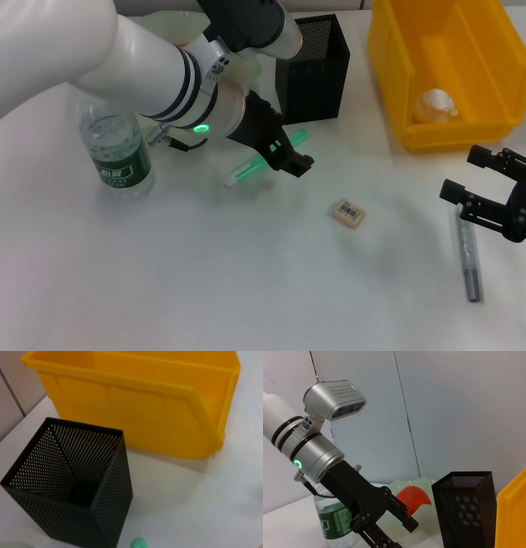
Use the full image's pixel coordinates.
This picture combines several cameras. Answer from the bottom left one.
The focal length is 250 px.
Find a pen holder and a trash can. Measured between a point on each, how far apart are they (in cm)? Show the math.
Pen holder: at (78, 486), depth ~ 29.0 cm
Trash can: at (135, 405), depth ~ 25.6 cm
Offset across the image ~ 11.0 cm
Depth offset = 29.0 - 25.6 = 3.4 cm
Straight-line distance = sqrt(offset across the image**2 + depth offset**2) = sqrt(11.0**2 + 3.4**2) = 11.5 cm
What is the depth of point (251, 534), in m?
0.250
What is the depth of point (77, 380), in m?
0.259
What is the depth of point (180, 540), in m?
0.251
